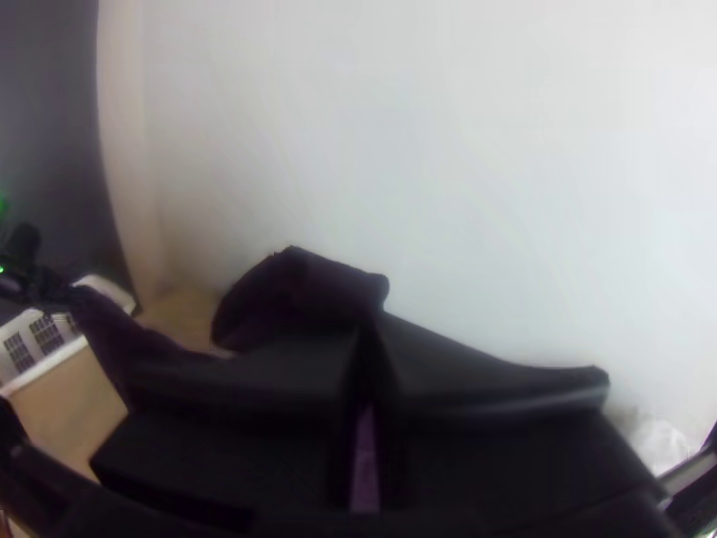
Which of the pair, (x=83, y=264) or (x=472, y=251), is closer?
(x=472, y=251)

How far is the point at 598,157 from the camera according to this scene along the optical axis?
388 mm

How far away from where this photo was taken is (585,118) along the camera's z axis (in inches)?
14.67

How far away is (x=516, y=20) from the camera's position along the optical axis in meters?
0.350

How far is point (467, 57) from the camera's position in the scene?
41.4cm

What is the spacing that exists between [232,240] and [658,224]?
0.937 m

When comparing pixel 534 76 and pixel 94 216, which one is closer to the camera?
pixel 534 76

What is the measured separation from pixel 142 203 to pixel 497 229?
1178 mm

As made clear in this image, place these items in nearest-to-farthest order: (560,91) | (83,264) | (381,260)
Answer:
1. (560,91)
2. (381,260)
3. (83,264)

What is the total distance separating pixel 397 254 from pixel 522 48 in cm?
41.8

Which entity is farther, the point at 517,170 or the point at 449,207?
the point at 449,207

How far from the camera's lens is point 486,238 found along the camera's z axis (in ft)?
1.764

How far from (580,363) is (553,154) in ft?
1.324

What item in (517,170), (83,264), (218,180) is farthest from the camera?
(83,264)

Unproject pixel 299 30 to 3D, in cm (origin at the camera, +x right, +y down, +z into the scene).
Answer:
(-11.5, -43.4, 51.2)

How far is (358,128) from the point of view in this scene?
1.819 ft

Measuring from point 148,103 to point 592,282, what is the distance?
1229 millimetres

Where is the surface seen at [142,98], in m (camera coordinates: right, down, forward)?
(-0.704, -0.521, 0.836)

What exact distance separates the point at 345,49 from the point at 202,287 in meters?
0.872

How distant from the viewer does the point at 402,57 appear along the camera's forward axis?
1.502 feet

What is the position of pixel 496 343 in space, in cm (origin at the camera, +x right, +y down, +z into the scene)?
(26.5, 15.0, 61.9)

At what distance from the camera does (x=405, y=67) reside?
46.4 centimetres

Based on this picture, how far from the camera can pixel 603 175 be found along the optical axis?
0.396m
